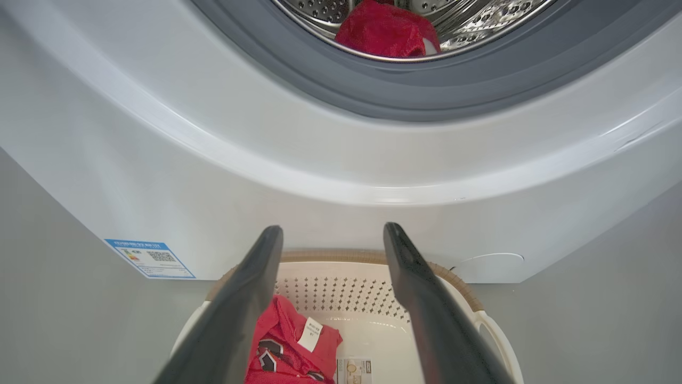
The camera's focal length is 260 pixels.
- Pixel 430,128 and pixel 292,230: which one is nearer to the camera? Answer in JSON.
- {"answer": "pixel 430,128"}
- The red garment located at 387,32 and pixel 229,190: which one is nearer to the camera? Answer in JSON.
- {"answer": "pixel 229,190"}
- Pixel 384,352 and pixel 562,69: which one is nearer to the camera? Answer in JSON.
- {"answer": "pixel 562,69"}
